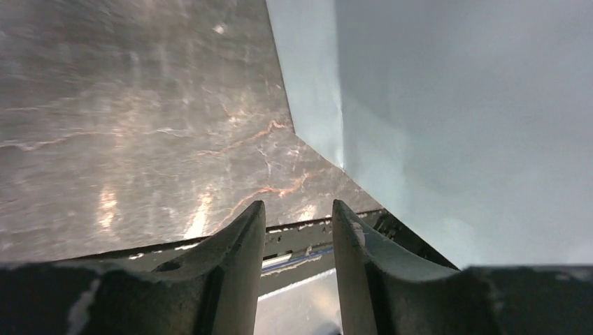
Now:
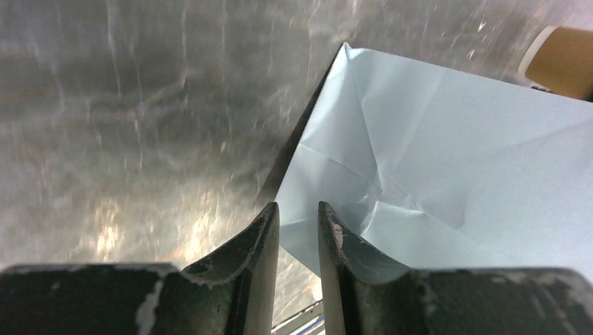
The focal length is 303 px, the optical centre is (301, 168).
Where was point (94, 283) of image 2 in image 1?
on the gripper
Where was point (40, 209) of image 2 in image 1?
out of view
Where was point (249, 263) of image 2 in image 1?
on the gripper
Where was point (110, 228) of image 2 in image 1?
out of view
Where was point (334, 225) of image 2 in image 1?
on the gripper
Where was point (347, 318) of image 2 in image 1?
on the gripper
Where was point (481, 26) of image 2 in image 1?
out of view
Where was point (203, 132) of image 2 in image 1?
out of view
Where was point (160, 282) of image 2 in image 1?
on the gripper
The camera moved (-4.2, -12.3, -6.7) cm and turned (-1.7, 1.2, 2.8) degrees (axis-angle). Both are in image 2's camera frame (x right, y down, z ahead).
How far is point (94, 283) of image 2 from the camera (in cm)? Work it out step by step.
In image 1: it moves with the camera, so can't triangulate
Estimated depth: about 3.2 cm
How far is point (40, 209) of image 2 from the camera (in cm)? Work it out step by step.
In image 1: out of view, so can't triangulate
Estimated depth: about 10.1 cm
